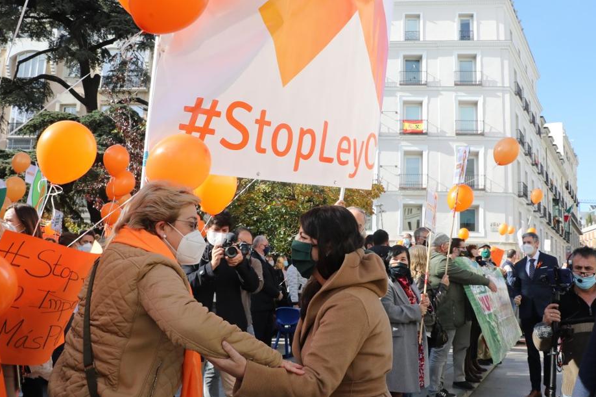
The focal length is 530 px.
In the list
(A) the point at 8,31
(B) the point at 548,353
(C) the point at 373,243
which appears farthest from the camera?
(A) the point at 8,31

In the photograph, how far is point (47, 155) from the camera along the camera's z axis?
4103 mm

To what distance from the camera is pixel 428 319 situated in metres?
5.57

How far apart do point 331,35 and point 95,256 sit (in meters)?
2.22

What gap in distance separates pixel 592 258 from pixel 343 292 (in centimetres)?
247

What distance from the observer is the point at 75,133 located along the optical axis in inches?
164

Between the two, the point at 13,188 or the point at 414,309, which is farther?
the point at 13,188

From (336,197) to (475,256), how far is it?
12.2m

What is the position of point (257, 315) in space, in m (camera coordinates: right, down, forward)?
(-0.42, 1.21, 5.46)

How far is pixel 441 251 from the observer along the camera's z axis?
6.38m

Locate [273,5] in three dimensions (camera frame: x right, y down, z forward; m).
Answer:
(-0.16, -1.24, 3.47)

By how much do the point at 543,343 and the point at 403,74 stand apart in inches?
1324

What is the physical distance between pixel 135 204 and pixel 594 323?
280 centimetres

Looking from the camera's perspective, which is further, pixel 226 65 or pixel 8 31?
pixel 8 31

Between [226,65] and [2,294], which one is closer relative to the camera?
[2,294]

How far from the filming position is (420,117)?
114 feet

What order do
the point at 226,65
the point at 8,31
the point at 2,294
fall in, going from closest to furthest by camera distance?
1. the point at 2,294
2. the point at 226,65
3. the point at 8,31

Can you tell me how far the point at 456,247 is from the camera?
6.56m

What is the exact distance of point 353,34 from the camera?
4121 millimetres

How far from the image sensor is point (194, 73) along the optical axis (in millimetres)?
3090

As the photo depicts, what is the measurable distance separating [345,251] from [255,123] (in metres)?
1.44

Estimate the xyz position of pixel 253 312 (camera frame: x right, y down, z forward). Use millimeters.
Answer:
(-450, 1168, 5420)

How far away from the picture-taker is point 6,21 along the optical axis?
17646 millimetres
